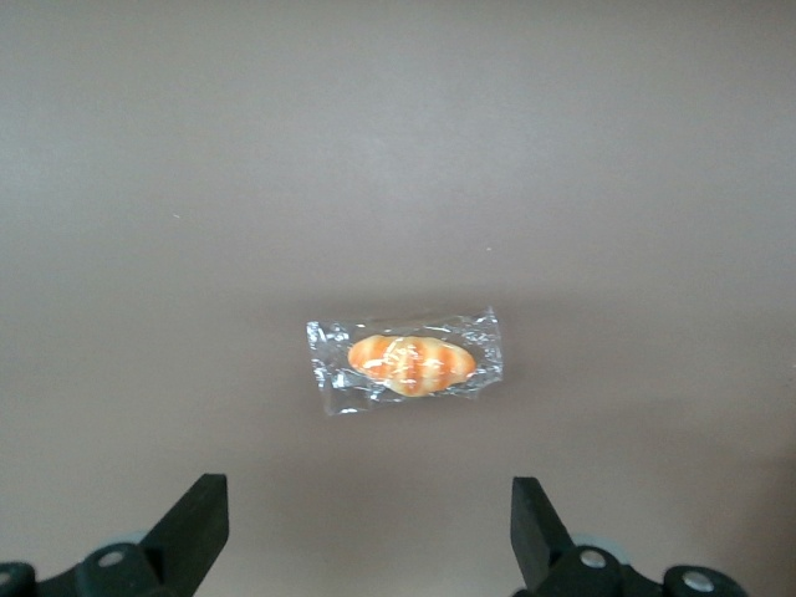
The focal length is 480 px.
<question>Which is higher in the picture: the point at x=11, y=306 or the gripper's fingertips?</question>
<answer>The point at x=11, y=306</answer>
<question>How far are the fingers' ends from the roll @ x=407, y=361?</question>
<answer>About 32.3 cm</answer>
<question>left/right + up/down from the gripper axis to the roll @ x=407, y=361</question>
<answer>Right: 2.0 cm and down: 5.7 cm</answer>
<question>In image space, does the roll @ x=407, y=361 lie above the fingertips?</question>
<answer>Yes</answer>
